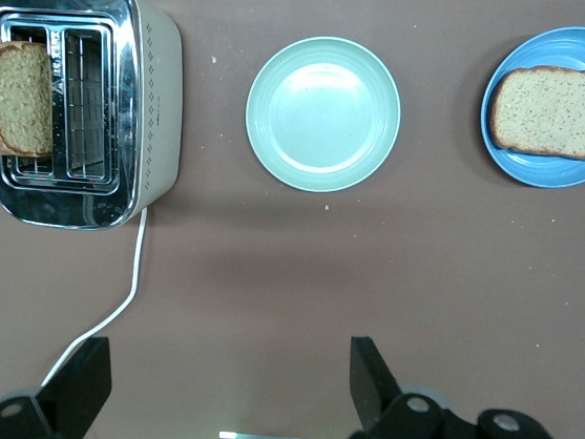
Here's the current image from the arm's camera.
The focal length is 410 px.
[request] Project the fingertip-to-mint-green plate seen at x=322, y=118 vector onto the approach axis: how long is it (meters)?
[reply] 0.390 m
[request] Project the fingertip-to-bread slice seen at x=9, y=70 vector onto the approach axis: how long is it (meters)?
[reply] 0.205 m
[request] Project the fingertip-to-toaster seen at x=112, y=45 vector onto the approach axis: how long is it (meters)?
[reply] 0.223 m
[request] How much do I need to move up or down, in my own frame, to center the gripper on the toaster (meters)?
[reply] up by 0.177 m
[request] Homework: in the wrist camera image, how far above or below the gripper axis is the mint-green plate (meters)?
[reply] up by 0.126 m
[request] how far to strafe and how far to raise or lower to aim at the bread slice seen at x=9, y=70
Report lengths in meters.
[reply] left by 0.208 m, up by 0.151 m
